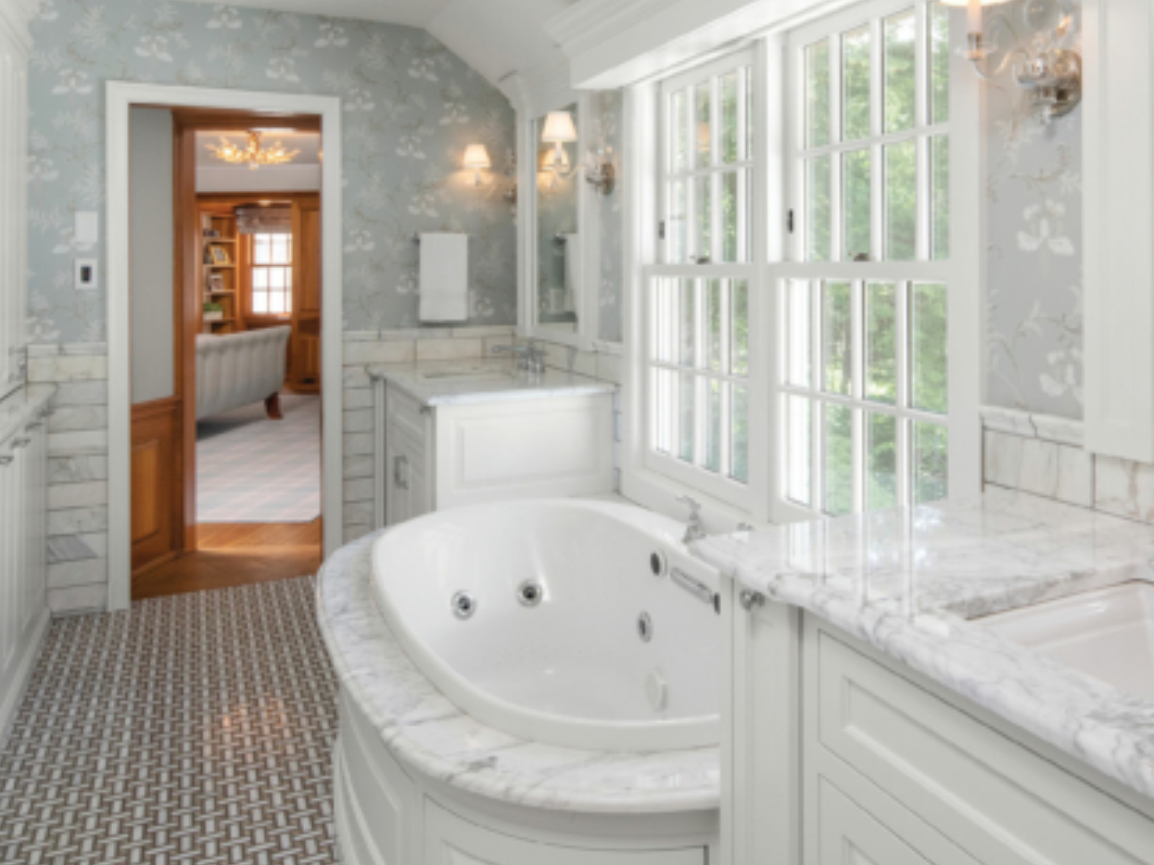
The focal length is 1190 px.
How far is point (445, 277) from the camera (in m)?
5.08
